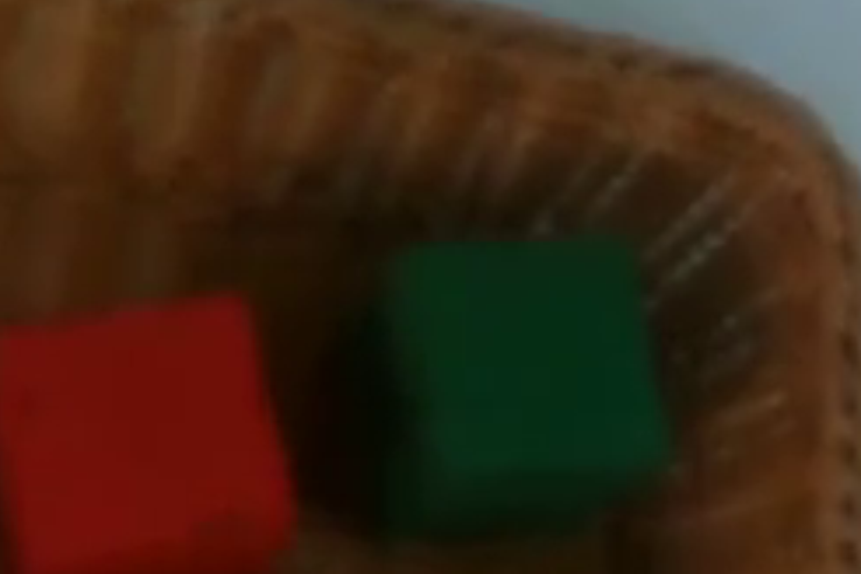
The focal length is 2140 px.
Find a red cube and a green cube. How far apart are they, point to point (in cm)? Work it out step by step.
Red cube: at (138, 467), depth: about 39.0 cm
Green cube: at (512, 355), depth: about 41.9 cm
Offset in the image plane: about 7.4 cm
Depth offset = 41.9 - 39.0 = 2.9 cm
Distance = sqrt(offset in the image plane^2 + depth offset^2) = sqrt(7.4^2 + 2.9^2) = 7.9 cm
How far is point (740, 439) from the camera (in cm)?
45.3
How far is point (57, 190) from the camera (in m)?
0.467
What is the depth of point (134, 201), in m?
0.471
